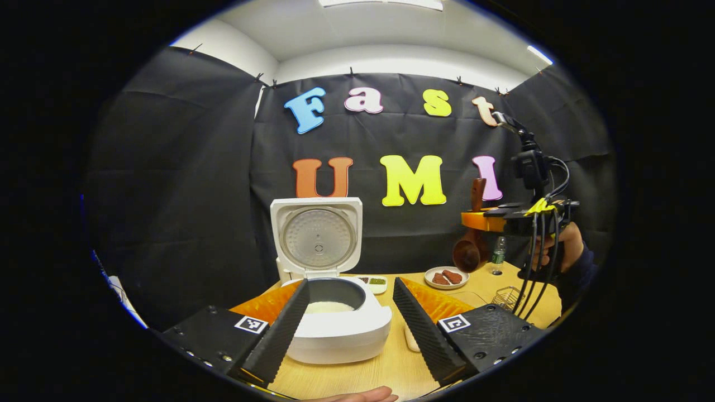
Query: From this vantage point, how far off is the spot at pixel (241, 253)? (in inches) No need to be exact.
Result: About 29 inches.
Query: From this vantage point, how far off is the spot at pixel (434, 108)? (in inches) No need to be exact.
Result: About 33 inches.
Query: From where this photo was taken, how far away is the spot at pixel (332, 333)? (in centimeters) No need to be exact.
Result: About 18 centimeters.
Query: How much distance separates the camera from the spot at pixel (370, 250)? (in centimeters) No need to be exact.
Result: About 84 centimeters.
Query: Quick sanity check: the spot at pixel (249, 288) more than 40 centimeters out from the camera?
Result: Yes.
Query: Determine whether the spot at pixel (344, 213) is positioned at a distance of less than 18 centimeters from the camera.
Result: No.
